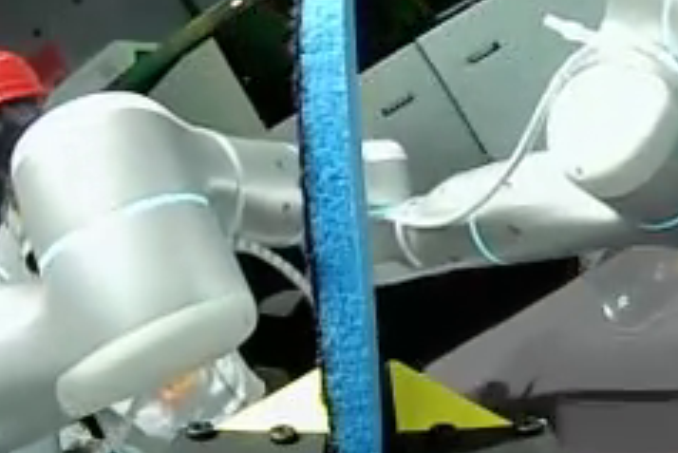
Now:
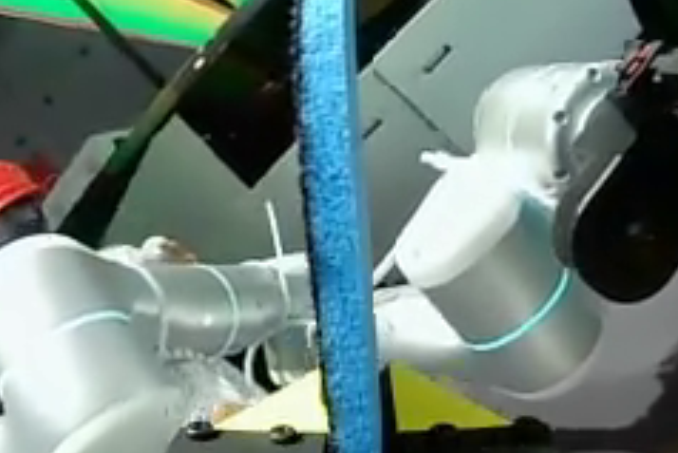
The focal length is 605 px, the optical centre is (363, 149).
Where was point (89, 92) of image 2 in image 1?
[119, 3]
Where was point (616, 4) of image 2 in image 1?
hidden
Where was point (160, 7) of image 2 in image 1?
out of view
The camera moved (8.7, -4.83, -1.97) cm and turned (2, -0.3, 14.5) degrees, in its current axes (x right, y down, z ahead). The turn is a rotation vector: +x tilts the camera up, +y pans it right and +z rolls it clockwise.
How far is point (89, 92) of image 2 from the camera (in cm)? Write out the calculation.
In image 1: (119, 3)
Lens distortion: too large to triangulate
Depth ~ 650.3 cm
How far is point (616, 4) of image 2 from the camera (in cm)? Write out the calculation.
In image 1: hidden, so can't triangulate
Depth ~ 254.3 cm
